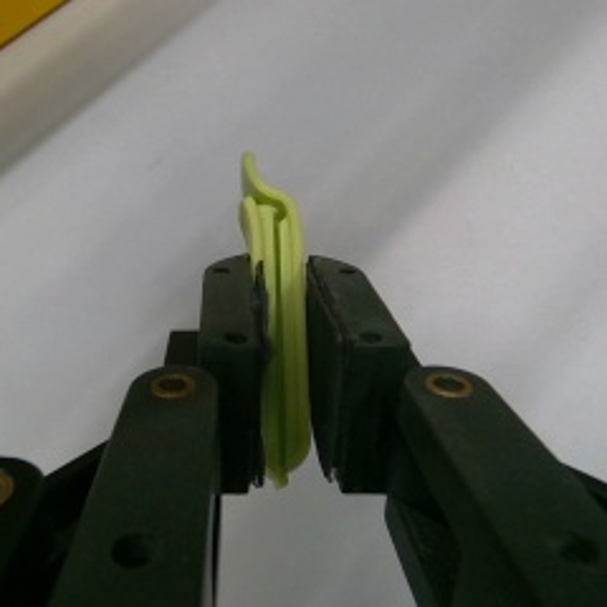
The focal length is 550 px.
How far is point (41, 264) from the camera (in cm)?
15.7
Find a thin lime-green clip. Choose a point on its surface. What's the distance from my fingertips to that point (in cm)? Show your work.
Where the fingertips would meet: pixel (292, 313), depth ≈ 11.2 cm
Thin lime-green clip: pixel (271, 221), depth ≈ 9.4 cm
Forward = object depth − fingertip depth = 9.4 − 11.2 = -1.8 cm
Right of the fingertips ≈ -0.5 cm
Down from the fingertips ≈ -1.6 cm
Total distance = √(forward² + right² + down²) = √((-1.8)² + (-0.5)² + (-1.6)²) = 2.5 cm
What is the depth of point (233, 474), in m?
0.082
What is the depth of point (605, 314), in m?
0.138
